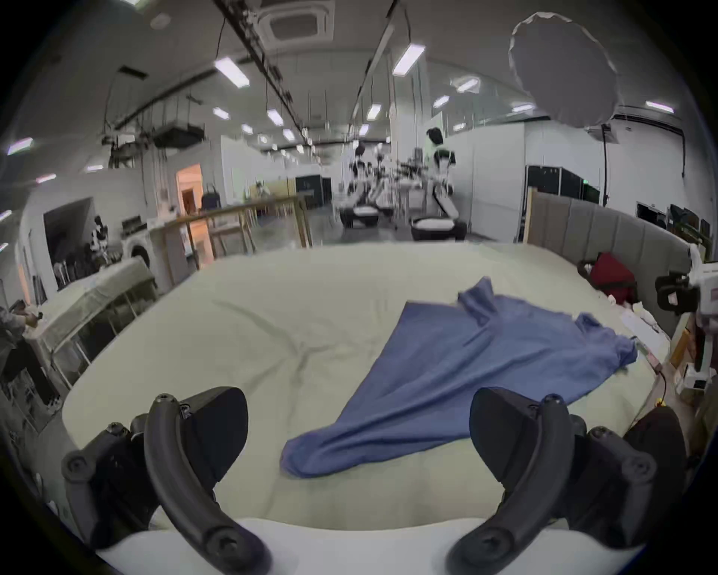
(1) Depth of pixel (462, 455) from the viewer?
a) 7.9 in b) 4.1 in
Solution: a)
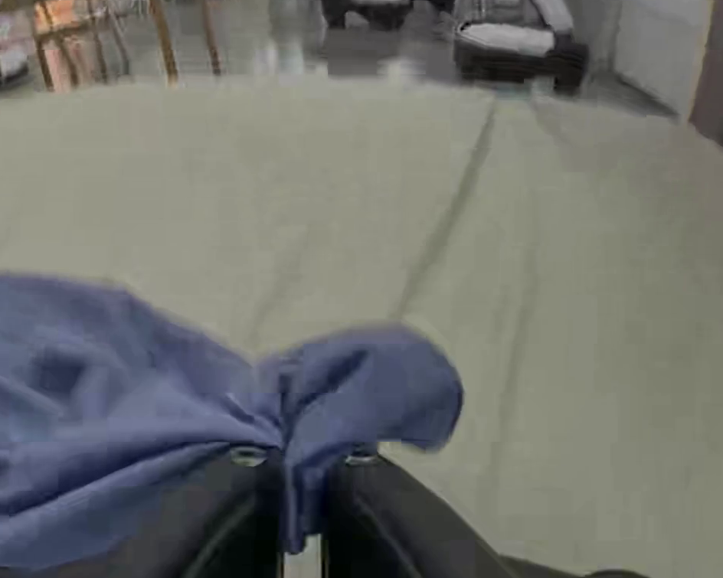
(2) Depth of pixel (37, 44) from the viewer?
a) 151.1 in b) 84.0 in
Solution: b)
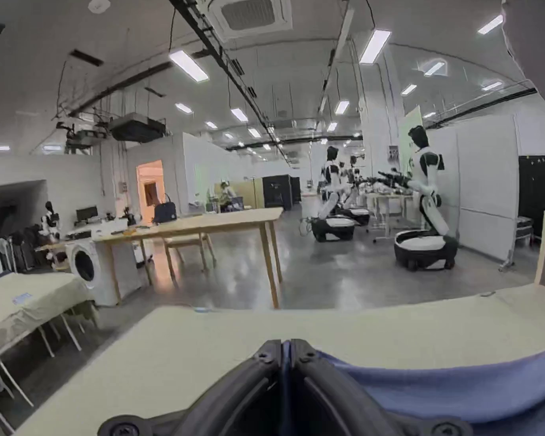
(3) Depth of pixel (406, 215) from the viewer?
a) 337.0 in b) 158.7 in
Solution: b)
